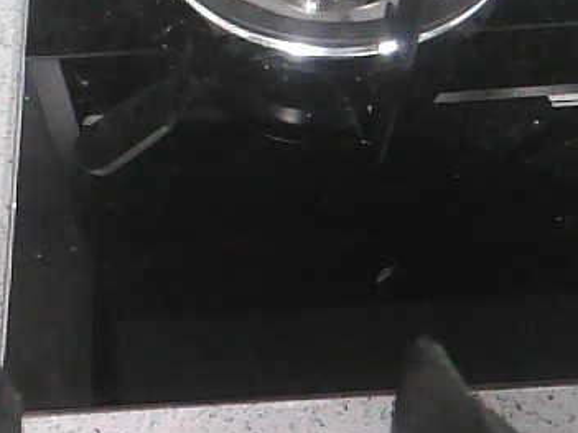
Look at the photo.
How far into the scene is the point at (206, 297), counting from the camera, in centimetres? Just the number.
31.0
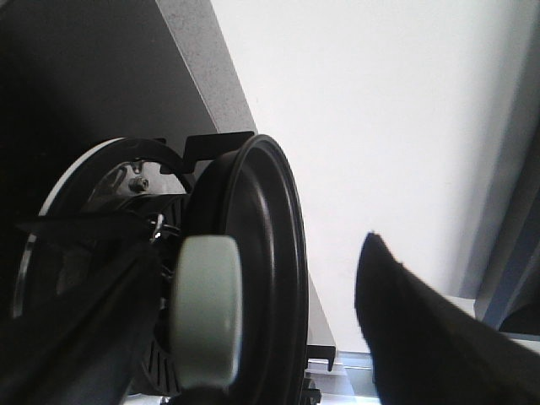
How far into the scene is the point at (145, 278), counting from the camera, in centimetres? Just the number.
10.0
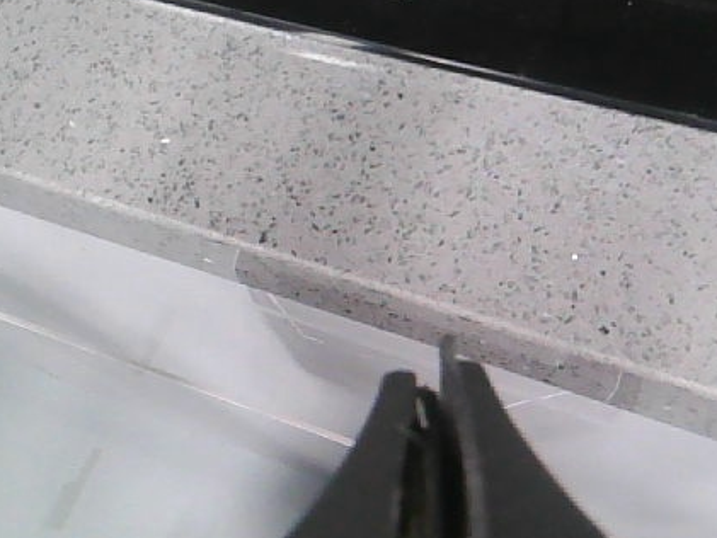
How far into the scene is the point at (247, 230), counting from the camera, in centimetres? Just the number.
28.0
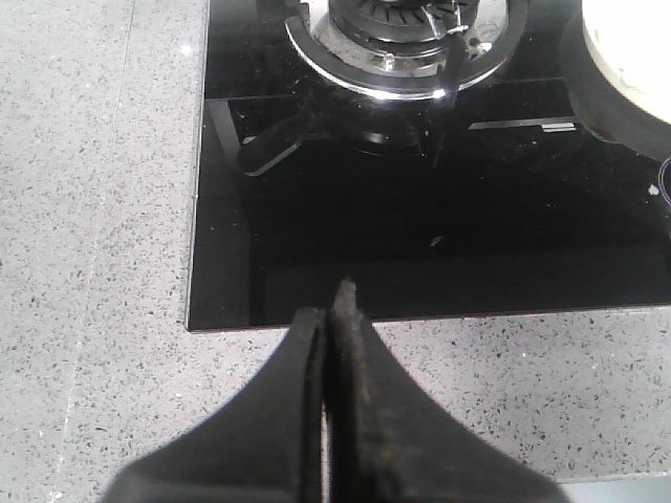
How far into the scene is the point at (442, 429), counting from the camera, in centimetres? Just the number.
7.3
